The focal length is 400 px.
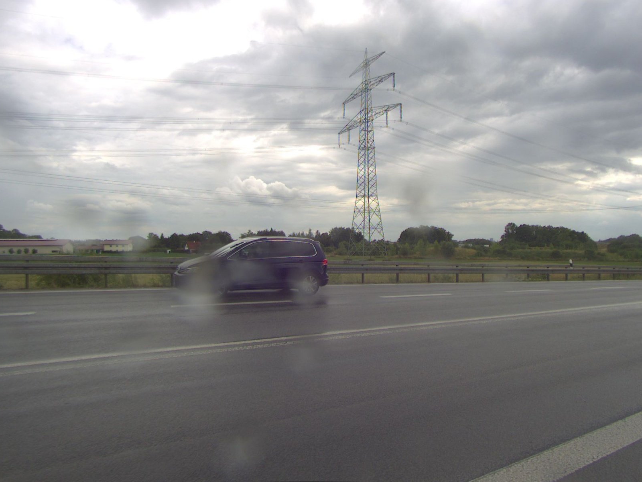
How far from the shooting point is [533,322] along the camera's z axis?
786 cm

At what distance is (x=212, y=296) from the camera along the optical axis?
10384 mm

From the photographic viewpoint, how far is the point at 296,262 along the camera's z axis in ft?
37.6

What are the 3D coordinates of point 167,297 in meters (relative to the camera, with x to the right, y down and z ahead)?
(-3.77, 1.32, 9.65)

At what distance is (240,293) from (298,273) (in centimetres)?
177

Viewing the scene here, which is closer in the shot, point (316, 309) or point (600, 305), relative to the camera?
point (316, 309)

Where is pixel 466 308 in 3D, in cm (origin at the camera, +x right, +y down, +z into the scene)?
(342, 154, 938)

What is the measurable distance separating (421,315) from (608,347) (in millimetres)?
3201

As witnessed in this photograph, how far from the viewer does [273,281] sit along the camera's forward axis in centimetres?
1093

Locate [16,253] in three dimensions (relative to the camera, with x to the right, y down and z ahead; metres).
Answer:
(-8.67, 0.34, 11.09)

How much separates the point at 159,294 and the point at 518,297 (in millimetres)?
10237

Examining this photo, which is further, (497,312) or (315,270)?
(315,270)

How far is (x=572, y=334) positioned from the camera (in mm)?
6804

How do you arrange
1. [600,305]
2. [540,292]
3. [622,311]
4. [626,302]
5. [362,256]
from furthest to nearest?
[362,256] → [540,292] → [626,302] → [600,305] → [622,311]

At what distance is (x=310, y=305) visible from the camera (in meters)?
9.22

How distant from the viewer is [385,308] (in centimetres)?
899

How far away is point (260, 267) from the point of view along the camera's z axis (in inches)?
424

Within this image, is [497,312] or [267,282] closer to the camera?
[497,312]

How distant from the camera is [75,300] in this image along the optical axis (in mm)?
8715

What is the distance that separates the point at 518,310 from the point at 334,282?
16.4 ft

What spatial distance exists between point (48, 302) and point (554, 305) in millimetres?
11929

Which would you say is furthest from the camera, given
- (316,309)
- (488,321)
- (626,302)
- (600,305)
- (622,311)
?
(626,302)

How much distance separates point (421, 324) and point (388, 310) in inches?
59.1
